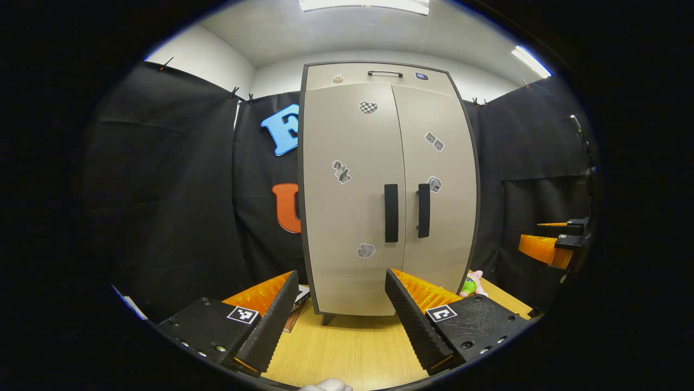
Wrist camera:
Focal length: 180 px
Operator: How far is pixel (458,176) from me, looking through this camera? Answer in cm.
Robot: 38.8cm
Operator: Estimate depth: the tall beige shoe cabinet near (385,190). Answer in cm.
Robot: 38.5cm
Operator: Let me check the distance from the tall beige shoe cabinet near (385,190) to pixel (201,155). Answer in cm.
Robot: 83.8cm
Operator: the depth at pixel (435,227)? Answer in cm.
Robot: 39.9cm
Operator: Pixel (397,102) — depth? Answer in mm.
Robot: 377mm
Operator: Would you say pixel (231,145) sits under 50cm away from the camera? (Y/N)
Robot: N
